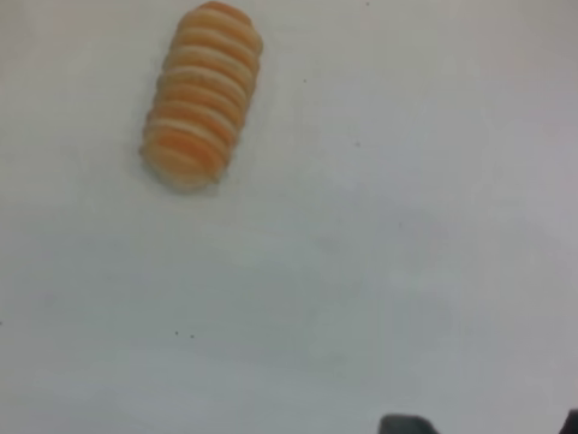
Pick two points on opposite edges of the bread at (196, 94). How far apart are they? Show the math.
Actual size ≈ 6.6 cm
Endpoints: (156, 82), (248, 111)
Apparent size = √((248 − 156)² + (111 − 82)²) = 96 px
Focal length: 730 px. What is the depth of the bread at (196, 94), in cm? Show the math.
Distance from the camera = focal length × actual size ÷ apparent size = 730 × 6.6 ÷ 96 = 50.2 cm
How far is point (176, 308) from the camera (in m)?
0.46
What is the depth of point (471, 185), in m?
0.52
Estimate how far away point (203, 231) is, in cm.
48.5
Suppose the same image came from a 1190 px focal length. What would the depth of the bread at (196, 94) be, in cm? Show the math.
Distance from the camera = focal length × actual size ÷ apparent size = 1190 × 6.6 ÷ 96 = 81.8 cm
